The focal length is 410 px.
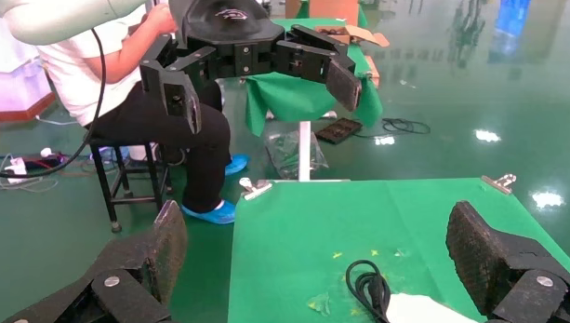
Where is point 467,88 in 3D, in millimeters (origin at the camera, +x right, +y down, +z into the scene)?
(1402, -554, 3138)

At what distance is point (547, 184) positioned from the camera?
6.733ft

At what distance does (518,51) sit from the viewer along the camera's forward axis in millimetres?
3865

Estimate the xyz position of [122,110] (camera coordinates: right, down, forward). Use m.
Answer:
(-0.614, -0.191, 1.548)

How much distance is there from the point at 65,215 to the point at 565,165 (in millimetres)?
2650

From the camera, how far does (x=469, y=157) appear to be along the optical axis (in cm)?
230.3

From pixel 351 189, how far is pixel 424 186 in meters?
0.160

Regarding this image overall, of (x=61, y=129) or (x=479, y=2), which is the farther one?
(x=479, y=2)

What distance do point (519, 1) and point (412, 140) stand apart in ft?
14.210

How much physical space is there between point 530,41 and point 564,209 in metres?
2.888

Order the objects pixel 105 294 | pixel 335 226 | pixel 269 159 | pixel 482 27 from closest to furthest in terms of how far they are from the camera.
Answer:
pixel 105 294 < pixel 335 226 < pixel 269 159 < pixel 482 27

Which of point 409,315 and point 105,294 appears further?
point 409,315

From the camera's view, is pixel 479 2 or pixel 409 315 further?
pixel 479 2

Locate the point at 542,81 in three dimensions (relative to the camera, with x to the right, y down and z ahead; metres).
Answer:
(2.058, -0.636, 3.244)

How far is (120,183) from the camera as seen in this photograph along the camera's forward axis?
6.762 ft

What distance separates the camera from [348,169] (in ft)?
7.245

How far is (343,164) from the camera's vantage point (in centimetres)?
226.1

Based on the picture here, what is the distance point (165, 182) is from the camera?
6.797ft

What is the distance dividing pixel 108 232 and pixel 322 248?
1.469 metres

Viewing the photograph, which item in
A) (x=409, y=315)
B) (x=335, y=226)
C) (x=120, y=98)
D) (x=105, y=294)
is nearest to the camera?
(x=105, y=294)

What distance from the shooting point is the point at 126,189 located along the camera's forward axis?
2.054 meters

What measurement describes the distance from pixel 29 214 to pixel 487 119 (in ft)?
9.085

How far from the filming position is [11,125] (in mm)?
2922
